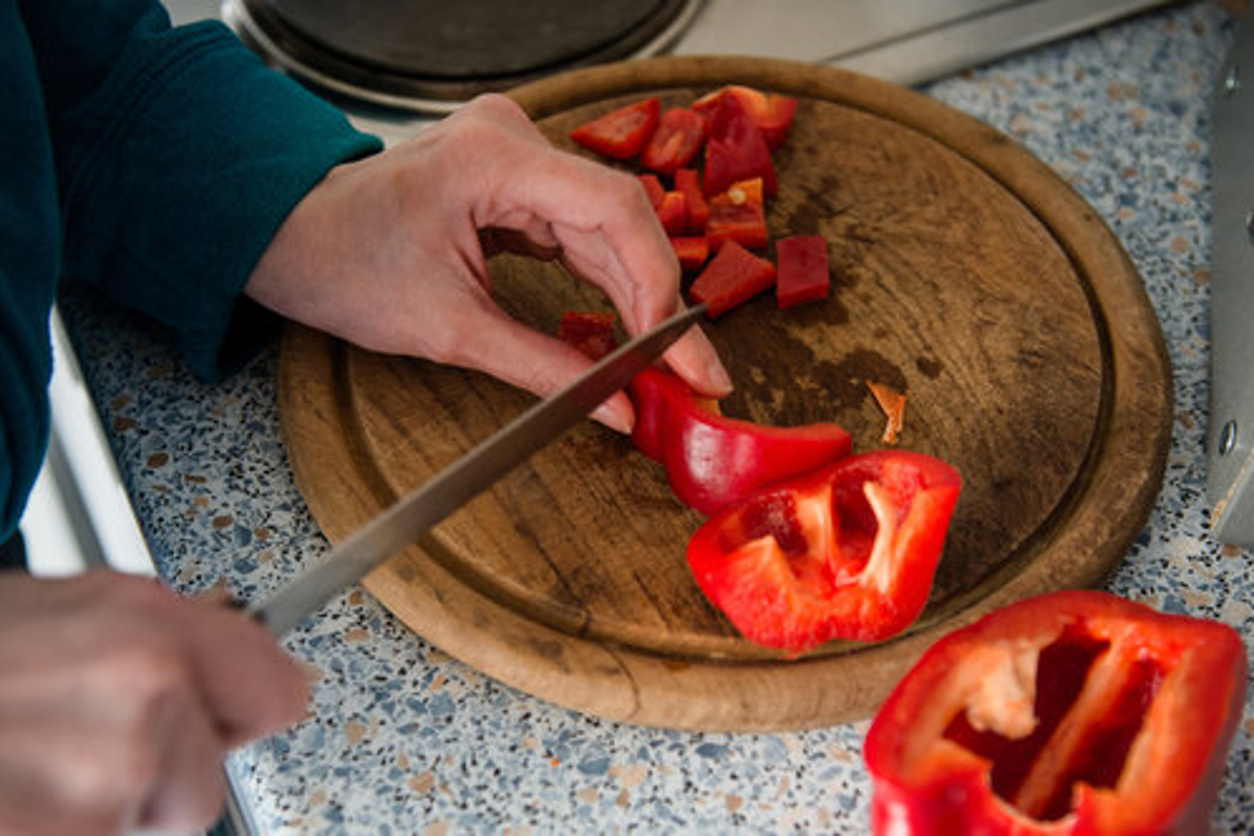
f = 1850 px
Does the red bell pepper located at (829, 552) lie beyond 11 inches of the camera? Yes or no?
yes
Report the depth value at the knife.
The camera is 20.5 inches from the knife.
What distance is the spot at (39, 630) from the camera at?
I'd estimate 16.3 inches.
